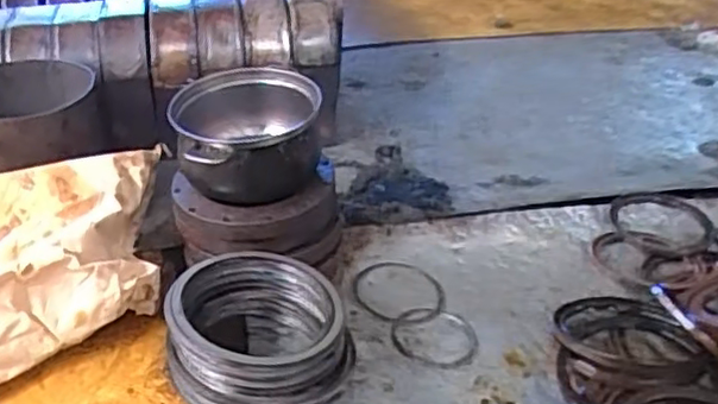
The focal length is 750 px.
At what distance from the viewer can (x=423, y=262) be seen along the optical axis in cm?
121.9

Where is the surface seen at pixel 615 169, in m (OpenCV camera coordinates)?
(0.510, -0.071, 1.616)

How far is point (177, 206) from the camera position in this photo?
105.9 cm

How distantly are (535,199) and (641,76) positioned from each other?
2.677ft

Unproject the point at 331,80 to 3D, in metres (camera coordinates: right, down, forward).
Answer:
(-0.058, -0.252, 1.547)

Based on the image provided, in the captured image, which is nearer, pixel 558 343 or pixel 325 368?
pixel 325 368

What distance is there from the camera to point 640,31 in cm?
245.5

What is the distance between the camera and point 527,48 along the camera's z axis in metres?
2.212

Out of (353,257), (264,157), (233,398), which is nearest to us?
(233,398)

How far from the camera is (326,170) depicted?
1.164 metres

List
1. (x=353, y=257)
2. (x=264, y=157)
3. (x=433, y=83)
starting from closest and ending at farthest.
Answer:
(x=264, y=157) < (x=353, y=257) < (x=433, y=83)

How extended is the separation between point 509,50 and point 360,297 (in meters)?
1.237

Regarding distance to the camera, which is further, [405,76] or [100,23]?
[405,76]

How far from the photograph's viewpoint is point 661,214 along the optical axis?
1.374 m

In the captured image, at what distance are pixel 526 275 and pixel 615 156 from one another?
1.829 ft

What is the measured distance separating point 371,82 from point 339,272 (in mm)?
852

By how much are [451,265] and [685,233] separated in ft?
1.349

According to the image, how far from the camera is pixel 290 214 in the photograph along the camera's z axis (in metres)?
1.032

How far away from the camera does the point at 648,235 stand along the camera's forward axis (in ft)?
4.359

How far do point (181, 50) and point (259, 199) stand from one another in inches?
19.13

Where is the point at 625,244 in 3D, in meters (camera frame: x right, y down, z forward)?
(0.429, 0.065, 1.321)

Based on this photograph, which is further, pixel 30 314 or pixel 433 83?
pixel 433 83

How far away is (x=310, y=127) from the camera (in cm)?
107.4
